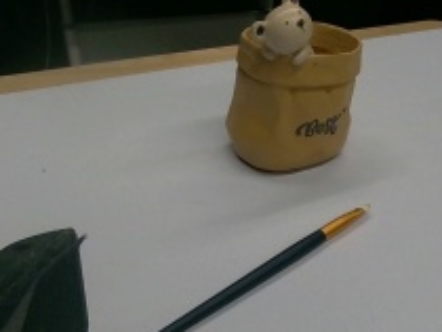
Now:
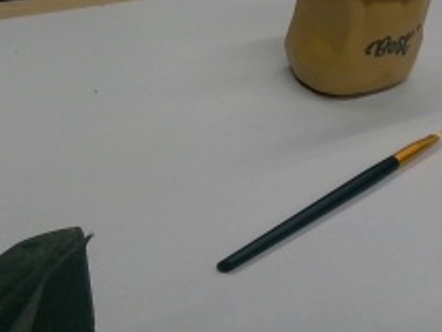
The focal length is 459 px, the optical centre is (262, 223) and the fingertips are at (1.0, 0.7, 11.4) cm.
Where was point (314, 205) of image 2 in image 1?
[245, 278]
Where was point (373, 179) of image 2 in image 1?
[303, 251]
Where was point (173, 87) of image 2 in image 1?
[120, 164]
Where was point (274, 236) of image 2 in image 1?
[204, 310]
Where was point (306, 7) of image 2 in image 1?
[241, 93]
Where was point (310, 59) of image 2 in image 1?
[248, 139]
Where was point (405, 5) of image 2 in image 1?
[329, 92]
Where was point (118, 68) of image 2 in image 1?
[70, 146]
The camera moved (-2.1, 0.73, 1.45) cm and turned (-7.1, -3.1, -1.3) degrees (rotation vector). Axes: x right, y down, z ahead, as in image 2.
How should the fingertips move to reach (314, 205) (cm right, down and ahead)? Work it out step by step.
Match in image 1: (245, 278)
Lens distortion: small
Without the rotation = (245, 278) rotated by (7.1, 3.1, 1.3) degrees = (269, 221)
Parallax in x = 269 - 314 = -45 px
Pixels from centre = 269 - 262 = 7 px
Depth = (focal length × move right - pixels from centre × move ahead) / parallax = (459 × (-2.1) - 7 × 1.45) / (-45) = (-963.9 - 10.15) / (-45) = -974.05 / (-45) = 21.6 cm
Right of the camera = (x - centre x) × depth / focal length = (314 - 262) × 21.6 / 459 = 2.4 cm
Down from the camera = (y - centre y) × depth / focal length = (205 - 223) × 21.6 / 459 = -0.8 cm
Offset = (right, down, depth) - fingertips = (2.4, -0.8, 21.6) - (1.0, 0.7, 11.4) = (1.4, -1.5, 10.2) cm
Between the fingers? no
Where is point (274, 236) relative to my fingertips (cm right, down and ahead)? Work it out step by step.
Match in image 1: (204, 310)
Lens distortion: small
Without the rotation = (204, 310) rotated by (7.1, 3.1, 1.3) degrees = (229, 251)
Parallax in x = 229 - 274 = -45 px
Pixels from centre = 229 - 262 = -33 px
Depth = (focal length × move right - pixels from centre × move ahead) / parallax = (459 × (-2.1) - (-33) × 1.45) / (-45) = (-963.9 - (-47.85)) / (-45) = -916.05 / (-45) = 20.4 cm
Right of the camera = (x - centre x) × depth / focal length = (274 - 262) × 20.4 / 459 = 0.5 cm
Down from the camera = (y - centre y) × depth / focal length = (236 - 223) × 20.4 / 459 = 0.6 cm
Offset = (right, down, depth) - fingertips = (0.5, 0.6, 20.4) - (1.0, 0.7, 11.4) = (-0.5, -0.1, 9.0) cm
Between the fingers? no
